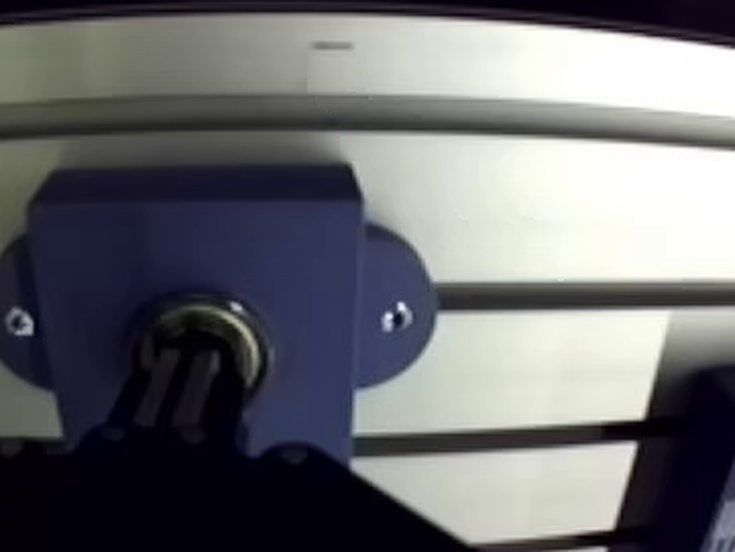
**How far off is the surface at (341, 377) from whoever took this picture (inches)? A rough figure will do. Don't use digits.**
seven inches

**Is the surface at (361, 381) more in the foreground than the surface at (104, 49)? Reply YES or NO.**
NO

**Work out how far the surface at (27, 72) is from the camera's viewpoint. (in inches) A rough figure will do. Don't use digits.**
seven inches

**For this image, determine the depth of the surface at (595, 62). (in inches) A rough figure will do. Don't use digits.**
seven inches

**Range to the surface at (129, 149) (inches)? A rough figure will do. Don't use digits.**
seven inches

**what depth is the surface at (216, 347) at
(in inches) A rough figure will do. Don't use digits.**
seven inches

